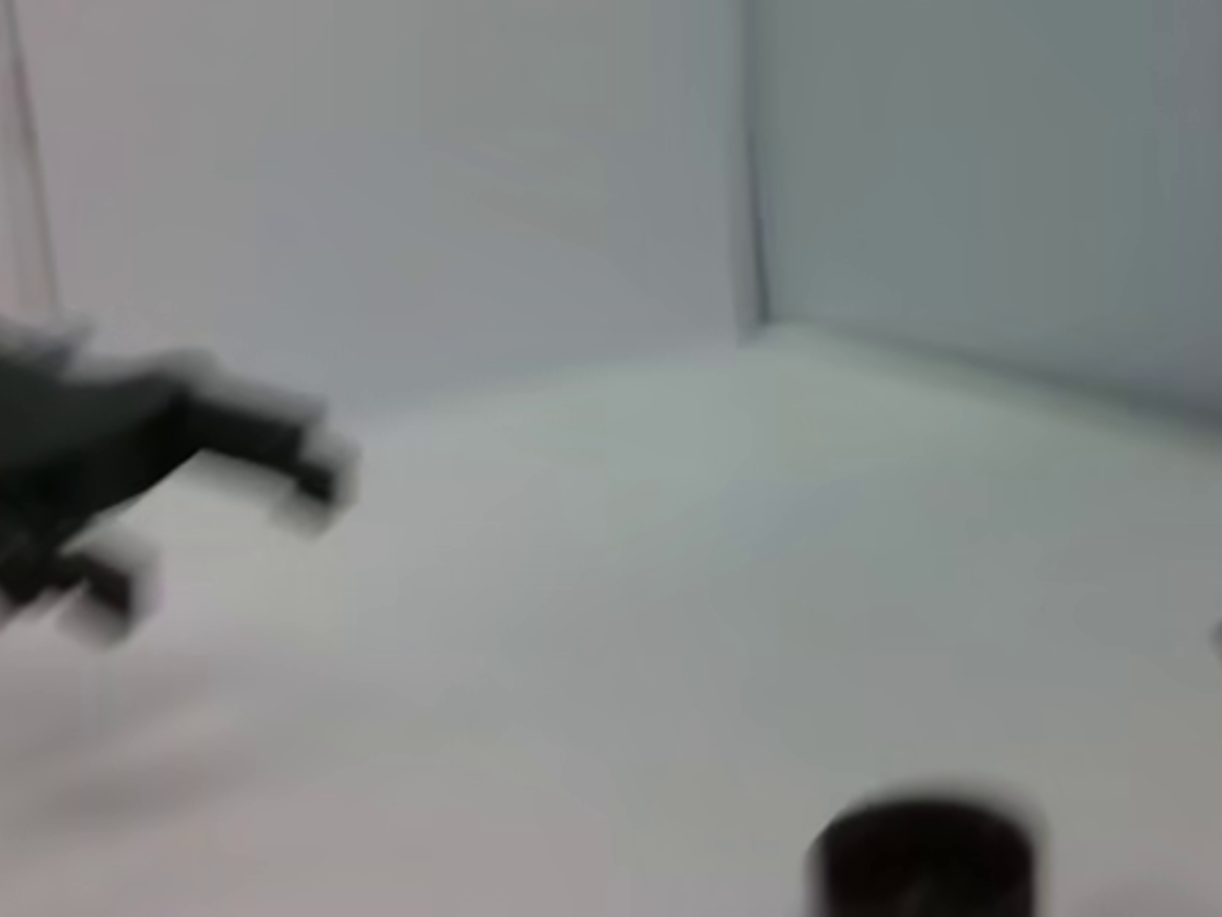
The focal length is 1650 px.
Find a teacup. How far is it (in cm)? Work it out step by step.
Location: (923, 858)
Opposite edges: (811, 852), (1037, 852)
Apparent span = 1037 - 811 = 226 px
Real span ≈ 4.9 cm
Depth = focal length * real span / apparent span = 1650 * 4.9 / 226 = 35.8 cm
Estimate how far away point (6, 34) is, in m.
0.78
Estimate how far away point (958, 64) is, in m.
0.85
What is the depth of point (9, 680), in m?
0.59
